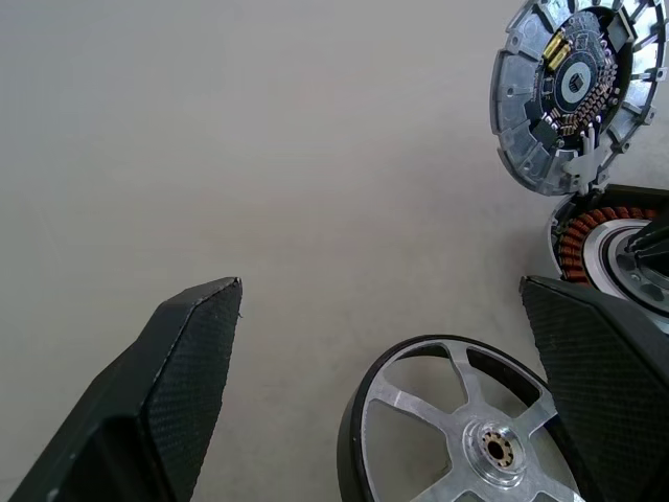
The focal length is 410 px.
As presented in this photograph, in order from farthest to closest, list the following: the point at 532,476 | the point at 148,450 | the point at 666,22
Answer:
1. the point at 666,22
2. the point at 532,476
3. the point at 148,450

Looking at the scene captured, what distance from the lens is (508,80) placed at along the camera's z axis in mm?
128

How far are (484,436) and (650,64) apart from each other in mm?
147

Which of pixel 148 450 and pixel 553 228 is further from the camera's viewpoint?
pixel 553 228

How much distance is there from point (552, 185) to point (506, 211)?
0.035 metres

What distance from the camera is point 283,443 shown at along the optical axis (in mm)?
115

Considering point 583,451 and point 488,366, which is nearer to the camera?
point 583,451

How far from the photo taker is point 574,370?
0.079m

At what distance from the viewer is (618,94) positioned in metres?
0.153

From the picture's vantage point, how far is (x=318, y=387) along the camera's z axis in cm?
13.2

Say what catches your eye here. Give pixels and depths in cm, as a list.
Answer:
- lid (570, 88): 14.3 cm

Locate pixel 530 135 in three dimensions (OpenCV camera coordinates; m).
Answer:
(0.068, -0.042, 0.141)

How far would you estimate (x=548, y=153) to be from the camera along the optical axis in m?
0.148

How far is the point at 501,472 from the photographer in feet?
0.312

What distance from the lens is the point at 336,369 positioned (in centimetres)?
13.7

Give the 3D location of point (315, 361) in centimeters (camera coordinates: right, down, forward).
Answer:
(-0.6, 3.6, 13.9)

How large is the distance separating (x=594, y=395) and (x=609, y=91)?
130 mm

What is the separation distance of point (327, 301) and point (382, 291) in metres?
0.022
